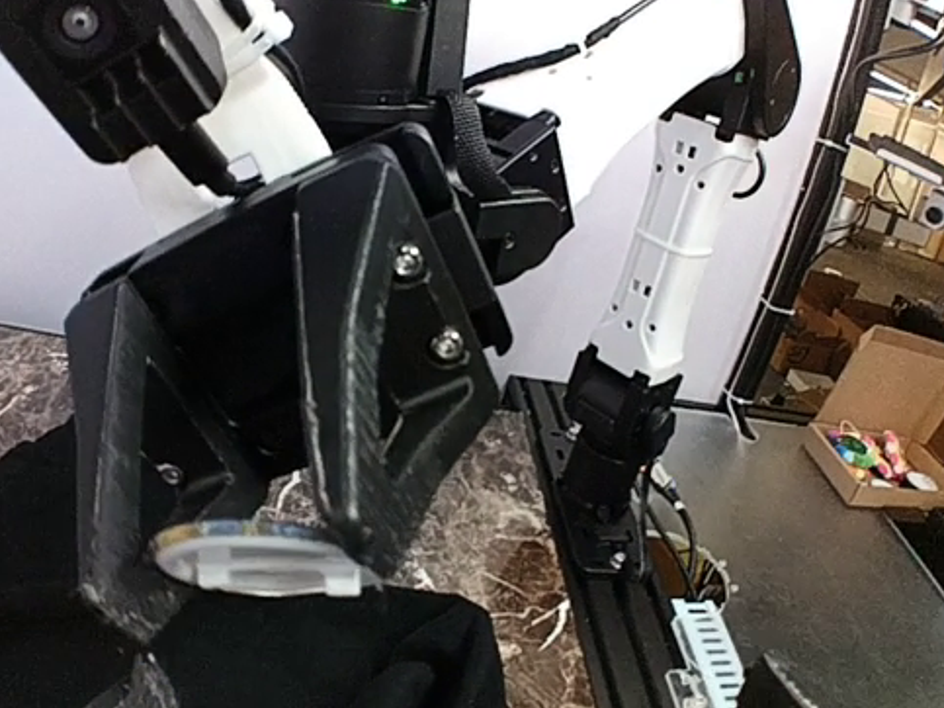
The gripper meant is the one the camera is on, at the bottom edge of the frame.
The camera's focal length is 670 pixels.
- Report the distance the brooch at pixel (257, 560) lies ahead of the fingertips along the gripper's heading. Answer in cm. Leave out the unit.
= 1.1
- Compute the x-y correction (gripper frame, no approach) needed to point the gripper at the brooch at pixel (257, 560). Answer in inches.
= 1.2 to the left, 0.8 up
